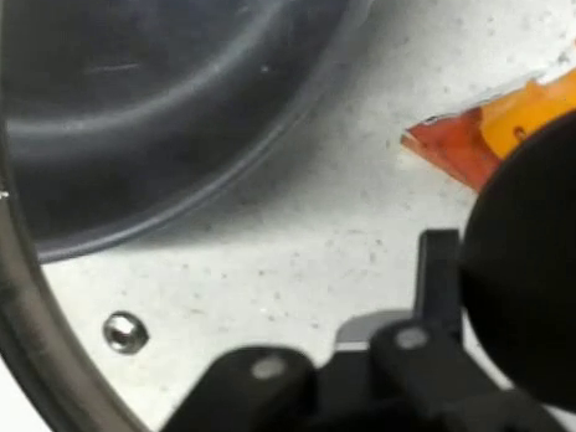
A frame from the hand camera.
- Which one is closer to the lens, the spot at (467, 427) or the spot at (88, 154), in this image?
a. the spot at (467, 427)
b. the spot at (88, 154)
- a
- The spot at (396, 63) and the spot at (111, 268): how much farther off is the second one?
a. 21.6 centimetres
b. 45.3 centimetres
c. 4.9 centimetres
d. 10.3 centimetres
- c
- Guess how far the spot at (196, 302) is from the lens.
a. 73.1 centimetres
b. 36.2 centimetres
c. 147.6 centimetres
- b
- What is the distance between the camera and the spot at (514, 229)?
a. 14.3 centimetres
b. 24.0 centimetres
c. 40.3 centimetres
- a
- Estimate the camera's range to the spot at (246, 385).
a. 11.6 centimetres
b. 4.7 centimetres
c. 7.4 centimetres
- a
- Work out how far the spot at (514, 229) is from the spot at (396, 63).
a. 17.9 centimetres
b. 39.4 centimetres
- a
